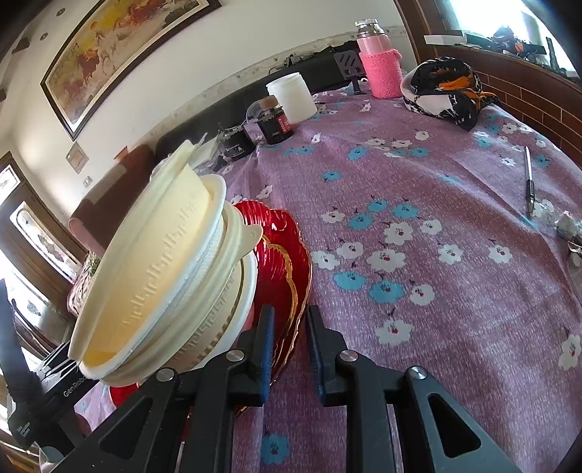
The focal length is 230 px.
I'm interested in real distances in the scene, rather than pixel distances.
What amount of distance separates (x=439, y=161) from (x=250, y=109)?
389mm

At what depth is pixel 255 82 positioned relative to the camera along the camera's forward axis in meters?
1.31

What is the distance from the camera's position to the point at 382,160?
0.24 meters

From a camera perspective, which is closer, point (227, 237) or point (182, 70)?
point (227, 237)

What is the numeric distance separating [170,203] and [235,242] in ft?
0.12

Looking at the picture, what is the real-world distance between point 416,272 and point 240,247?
11.8cm

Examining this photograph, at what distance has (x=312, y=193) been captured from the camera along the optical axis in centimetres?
25.2

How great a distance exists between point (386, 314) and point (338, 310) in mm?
33

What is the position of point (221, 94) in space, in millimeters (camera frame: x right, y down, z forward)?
(-515, -1095, 1449)

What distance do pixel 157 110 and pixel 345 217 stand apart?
2.00 metres

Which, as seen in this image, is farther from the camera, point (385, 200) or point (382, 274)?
point (385, 200)

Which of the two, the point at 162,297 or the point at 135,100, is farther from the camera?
the point at 135,100

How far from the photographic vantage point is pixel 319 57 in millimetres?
1168

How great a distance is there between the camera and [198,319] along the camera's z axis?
0.285 feet

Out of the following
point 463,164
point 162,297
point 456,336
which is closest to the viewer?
point 162,297

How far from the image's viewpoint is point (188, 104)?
1.47 metres

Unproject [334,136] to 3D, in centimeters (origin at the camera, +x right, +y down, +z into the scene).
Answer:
(6.7, -15.5, 32.5)

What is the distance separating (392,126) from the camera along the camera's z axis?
11.51 inches

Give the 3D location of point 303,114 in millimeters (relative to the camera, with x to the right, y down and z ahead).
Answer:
(29, -270, 454)

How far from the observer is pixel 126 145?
63.28 inches

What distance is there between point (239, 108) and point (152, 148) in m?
0.94

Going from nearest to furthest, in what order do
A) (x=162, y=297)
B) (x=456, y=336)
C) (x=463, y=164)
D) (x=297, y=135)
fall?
(x=162, y=297), (x=456, y=336), (x=463, y=164), (x=297, y=135)

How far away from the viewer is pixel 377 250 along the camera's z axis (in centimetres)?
16.8
